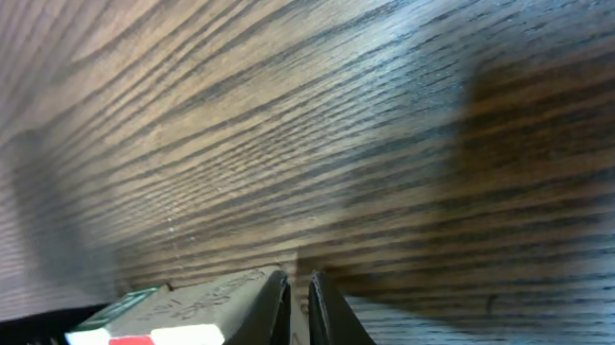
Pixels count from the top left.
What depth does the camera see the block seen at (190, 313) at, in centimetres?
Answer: Approximately 9.9 cm
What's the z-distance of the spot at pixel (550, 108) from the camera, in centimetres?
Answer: Approximately 6.7 cm
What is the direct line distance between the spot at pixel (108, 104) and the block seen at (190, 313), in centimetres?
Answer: Approximately 8.4 cm
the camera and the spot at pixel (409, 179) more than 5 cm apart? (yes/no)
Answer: Yes
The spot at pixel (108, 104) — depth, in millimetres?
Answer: Approximately 128 mm
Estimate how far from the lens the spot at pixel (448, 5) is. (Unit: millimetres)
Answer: Approximately 70 mm
